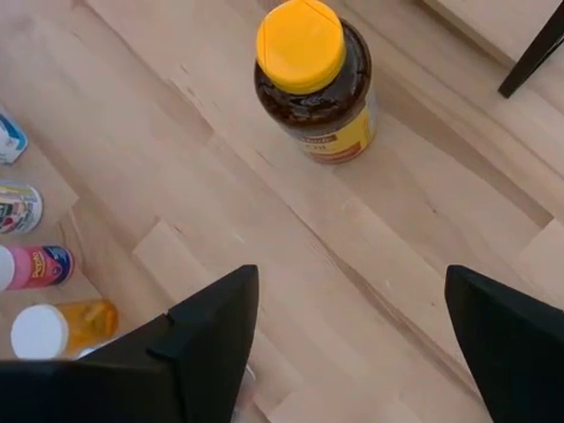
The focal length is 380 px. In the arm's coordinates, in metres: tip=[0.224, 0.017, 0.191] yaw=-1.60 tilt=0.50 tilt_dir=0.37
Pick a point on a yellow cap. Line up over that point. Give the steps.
Yellow cap: pixel (301, 51)
Where the gripper would land: (388, 260)
Offset right in the picture ≈ -0.036 m
Offset up in the picture ≈ 0.110 m
Picture right, in the arm's axes = (cos(yaw), sin(yaw)) = (cos(-1.60), sin(-1.60)) = (-0.029, -1.000)
Picture up, in the arm's axes = (-sin(yaw), cos(yaw)) = (1.000, -0.029)
Move = offset right × picture right + offset up × picture up = -0.036 × (-0.029, -1.000) + 0.110 × (1.000, -0.029) = (0.111, 0.033) m
Target = tip + move = (0.224, 0.017) + (0.111, 0.033) = (0.335, 0.050) m
Length of the move = √(0.111² + 0.033²) = 0.116 m
Lined up before the move (within 0.02 m)? 0.116 ≥ 0.02, so no
